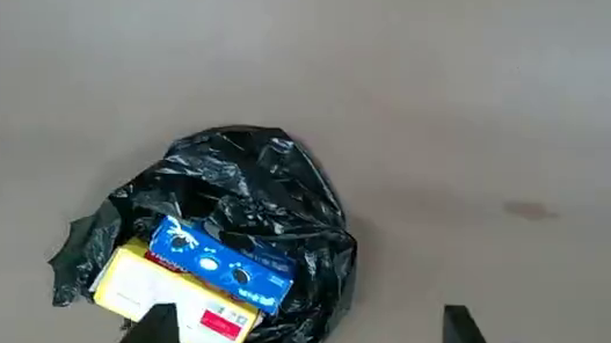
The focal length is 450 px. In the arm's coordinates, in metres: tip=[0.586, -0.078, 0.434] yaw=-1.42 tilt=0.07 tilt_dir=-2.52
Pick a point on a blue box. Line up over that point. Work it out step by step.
Blue box: pixel (259, 275)
Going straight down, the gripper lands at: (324, 141)
Error right in the picture: about -0.084 m
Error up in the picture: about -0.160 m
Picture right, in the arm's axes = (cos(yaw), sin(yaw)) = (cos(-1.42), sin(-1.42)) = (0.150, -0.989)
Picture up, in the arm's axes = (-sin(yaw), cos(yaw)) = (0.989, 0.150)
Move = error right * picture right + error up * picture up = -0.084 * (0.150, -0.989) + (-0.160) * (0.989, 0.150) = (-0.171, 0.059) m
Goal = tip + move = (0.586, -0.078) + (-0.171, 0.059) = (0.415, -0.019) m
Length of the move = sqrt((-0.171)^2 + 0.059^2) = 0.181 m
Lined up before moving (within 0.02 m)? 0.181 >= 0.02, so no
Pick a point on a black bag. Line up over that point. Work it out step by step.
Black bag: pixel (248, 180)
Going straight down, the gripper lands at: (324, 141)
Error right in the picture: about -0.083 m
Error up in the picture: about -0.029 m
Picture right, in the arm's axes = (cos(yaw), sin(yaw)) = (cos(-1.42), sin(-1.42)) = (0.150, -0.989)
Picture up, in the arm's axes = (-sin(yaw), cos(yaw)) = (0.989, 0.150)
Move = error right * picture right + error up * picture up = -0.083 * (0.150, -0.989) + (-0.029) * (0.989, 0.150) = (-0.041, 0.078) m
Goal = tip + move = (0.586, -0.078) + (-0.041, 0.078) = (0.545, 0.000) m
Length of the move = sqrt((-0.041)^2 + 0.078^2) = 0.088 m
Lined up before moving (within 0.02 m)? 0.088 >= 0.02, so no
